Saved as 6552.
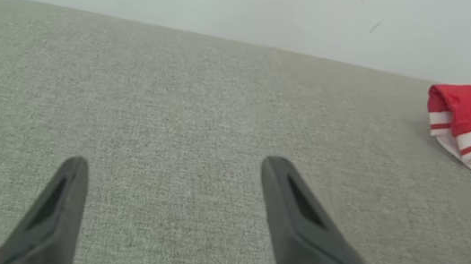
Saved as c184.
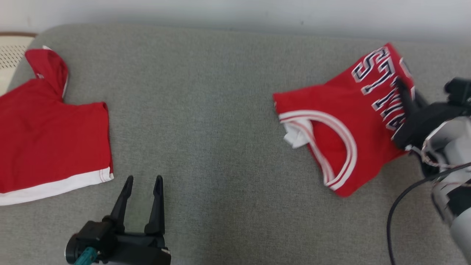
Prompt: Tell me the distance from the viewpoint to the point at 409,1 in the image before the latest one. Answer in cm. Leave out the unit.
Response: 56.8

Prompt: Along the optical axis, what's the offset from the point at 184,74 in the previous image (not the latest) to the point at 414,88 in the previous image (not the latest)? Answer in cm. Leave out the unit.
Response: 10.7

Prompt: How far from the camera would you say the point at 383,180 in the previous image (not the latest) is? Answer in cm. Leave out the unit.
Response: 25.1

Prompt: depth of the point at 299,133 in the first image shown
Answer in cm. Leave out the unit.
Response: 26.7

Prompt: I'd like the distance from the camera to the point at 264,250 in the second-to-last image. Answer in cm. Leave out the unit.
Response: 18.6

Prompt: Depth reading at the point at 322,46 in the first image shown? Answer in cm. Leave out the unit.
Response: 58.6

